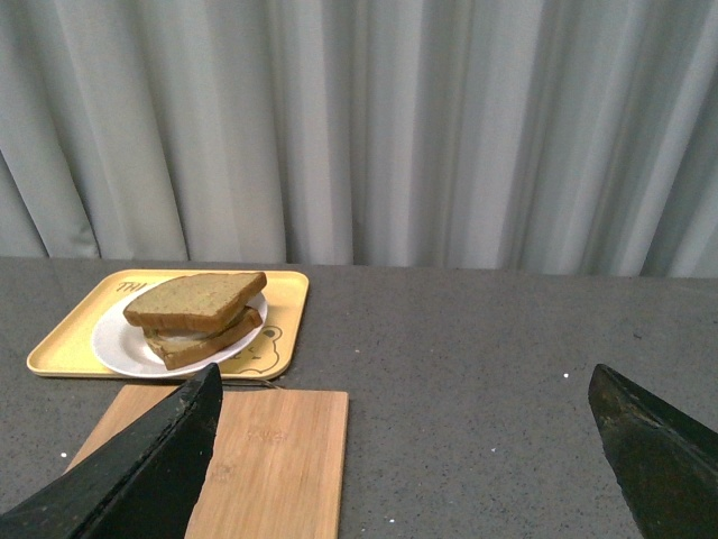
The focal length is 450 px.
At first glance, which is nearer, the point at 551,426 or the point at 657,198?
the point at 551,426

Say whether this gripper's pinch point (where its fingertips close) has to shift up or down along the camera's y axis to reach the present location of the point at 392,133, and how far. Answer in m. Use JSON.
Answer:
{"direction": "up", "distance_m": 0.227}

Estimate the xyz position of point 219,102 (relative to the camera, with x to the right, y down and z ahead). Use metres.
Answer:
(-0.186, -0.228, 0.590)

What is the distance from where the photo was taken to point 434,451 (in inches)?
16.37

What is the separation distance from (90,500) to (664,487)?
0.093 metres

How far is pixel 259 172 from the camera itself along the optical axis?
0.653 meters

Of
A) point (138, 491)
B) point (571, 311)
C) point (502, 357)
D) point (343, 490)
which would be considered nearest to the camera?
point (138, 491)

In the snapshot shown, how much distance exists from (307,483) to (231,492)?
2.41 inches

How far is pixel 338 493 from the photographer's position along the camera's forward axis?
1.161 ft

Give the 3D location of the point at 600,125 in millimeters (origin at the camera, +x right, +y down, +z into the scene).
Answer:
(327, -203, 600)

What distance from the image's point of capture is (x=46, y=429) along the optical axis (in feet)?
1.440

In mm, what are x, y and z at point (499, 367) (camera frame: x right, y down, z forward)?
(163, 108, 517)

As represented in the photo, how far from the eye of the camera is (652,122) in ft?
2.020

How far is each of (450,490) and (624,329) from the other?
0.354m

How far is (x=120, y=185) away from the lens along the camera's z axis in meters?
0.651

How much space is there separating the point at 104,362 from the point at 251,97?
0.379 metres

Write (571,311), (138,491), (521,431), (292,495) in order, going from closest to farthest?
1. (138,491)
2. (292,495)
3. (521,431)
4. (571,311)

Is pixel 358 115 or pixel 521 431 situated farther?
pixel 358 115

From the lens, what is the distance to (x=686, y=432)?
75mm

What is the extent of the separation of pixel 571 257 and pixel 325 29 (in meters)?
0.496

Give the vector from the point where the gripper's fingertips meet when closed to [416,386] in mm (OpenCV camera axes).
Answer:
(55, 100, 389)

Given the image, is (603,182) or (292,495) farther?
(603,182)

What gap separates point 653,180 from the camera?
0.633 metres

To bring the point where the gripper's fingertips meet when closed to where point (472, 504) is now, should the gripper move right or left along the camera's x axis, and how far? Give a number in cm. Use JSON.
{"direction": "right", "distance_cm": 8.7}

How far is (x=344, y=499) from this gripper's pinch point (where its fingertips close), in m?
0.323

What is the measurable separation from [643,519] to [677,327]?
0.625 m

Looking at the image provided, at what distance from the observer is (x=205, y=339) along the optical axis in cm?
48.3
